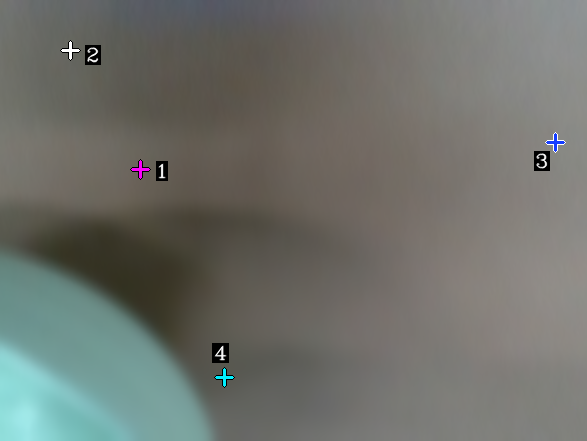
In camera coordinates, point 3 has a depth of 158 millimeters.
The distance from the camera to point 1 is 166 millimeters.
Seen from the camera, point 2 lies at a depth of 156 millimeters.
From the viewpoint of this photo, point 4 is 191 millimeters away.
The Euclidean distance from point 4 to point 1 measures 68 millimeters.
